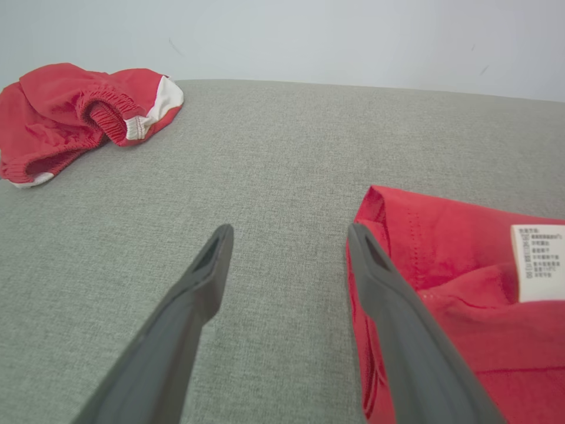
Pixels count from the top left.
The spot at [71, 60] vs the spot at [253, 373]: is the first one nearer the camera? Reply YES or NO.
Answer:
NO
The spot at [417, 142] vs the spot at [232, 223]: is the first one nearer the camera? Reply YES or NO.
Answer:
NO
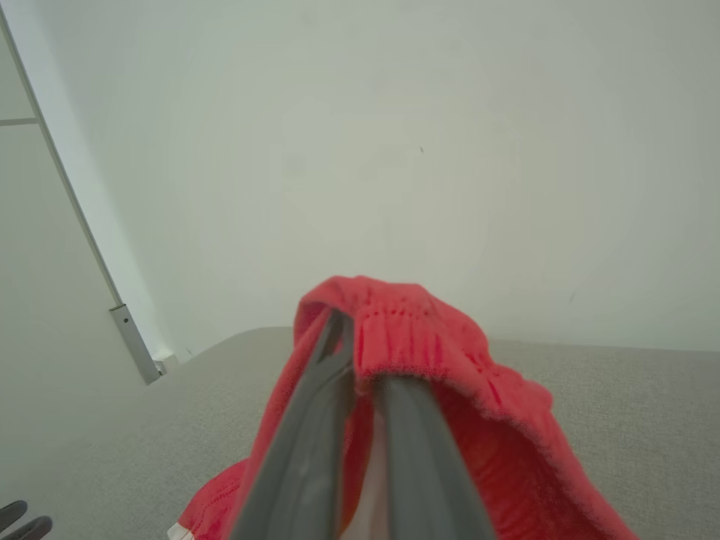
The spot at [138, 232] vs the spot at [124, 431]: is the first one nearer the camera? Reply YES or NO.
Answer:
NO
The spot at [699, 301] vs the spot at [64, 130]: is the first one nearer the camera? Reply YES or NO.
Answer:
YES
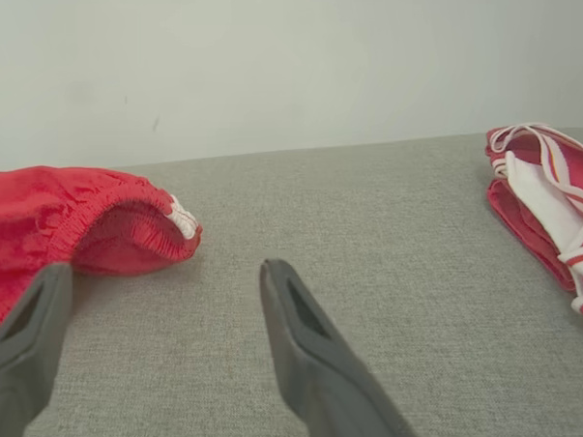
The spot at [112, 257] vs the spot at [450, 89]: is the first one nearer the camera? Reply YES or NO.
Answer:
YES
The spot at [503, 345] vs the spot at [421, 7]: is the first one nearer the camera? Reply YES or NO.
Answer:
YES
